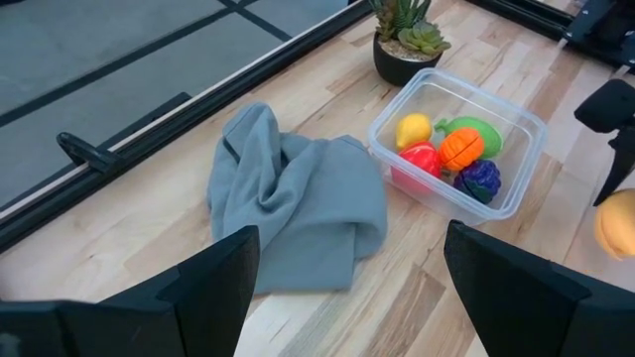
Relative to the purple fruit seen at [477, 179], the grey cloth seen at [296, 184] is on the left in the image.
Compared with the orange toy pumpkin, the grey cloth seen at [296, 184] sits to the left in the photo.
